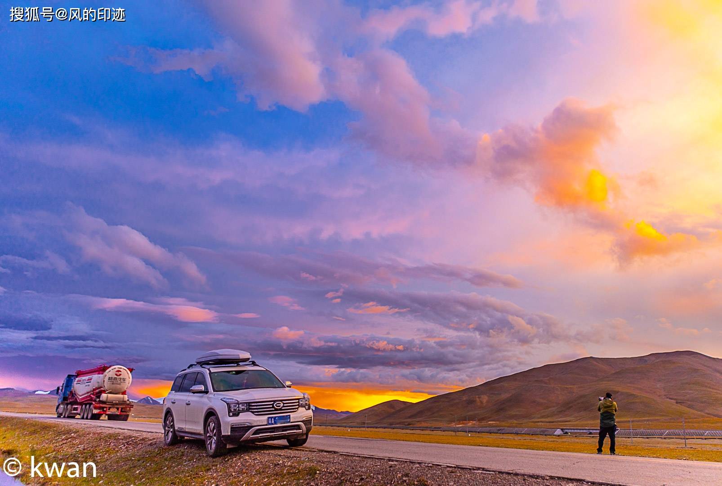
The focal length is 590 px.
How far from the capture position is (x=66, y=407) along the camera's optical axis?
57.0 meters

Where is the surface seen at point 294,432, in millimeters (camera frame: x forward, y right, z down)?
(18000, -2027, 5778)

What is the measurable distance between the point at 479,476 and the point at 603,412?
464 inches

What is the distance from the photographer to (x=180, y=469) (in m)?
18.5

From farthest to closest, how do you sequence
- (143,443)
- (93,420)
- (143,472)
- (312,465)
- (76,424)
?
1. (93,420)
2. (76,424)
3. (143,443)
4. (143,472)
5. (312,465)

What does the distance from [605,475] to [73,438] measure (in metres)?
27.4

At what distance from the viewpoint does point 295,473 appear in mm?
15602

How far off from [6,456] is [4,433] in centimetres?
1083

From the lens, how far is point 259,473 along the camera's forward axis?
16.2m

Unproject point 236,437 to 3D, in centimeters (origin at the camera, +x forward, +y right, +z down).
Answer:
(1691, -357, 557)

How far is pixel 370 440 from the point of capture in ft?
87.1

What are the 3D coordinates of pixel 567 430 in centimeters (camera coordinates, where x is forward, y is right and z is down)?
(7938, 2784, 2530)

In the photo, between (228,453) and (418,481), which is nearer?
(418,481)

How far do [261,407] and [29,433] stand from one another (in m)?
29.2

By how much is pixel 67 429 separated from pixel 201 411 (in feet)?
68.4

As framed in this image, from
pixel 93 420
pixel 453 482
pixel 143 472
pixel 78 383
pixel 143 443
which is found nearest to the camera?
pixel 453 482

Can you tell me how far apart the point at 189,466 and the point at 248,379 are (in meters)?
3.17

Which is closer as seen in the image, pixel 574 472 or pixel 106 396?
pixel 574 472

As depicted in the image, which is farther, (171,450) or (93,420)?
(93,420)

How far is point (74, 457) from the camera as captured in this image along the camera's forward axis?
2678 cm

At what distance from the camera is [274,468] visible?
16.3 meters

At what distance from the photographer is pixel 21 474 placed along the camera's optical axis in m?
28.0

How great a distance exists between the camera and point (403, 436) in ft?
126
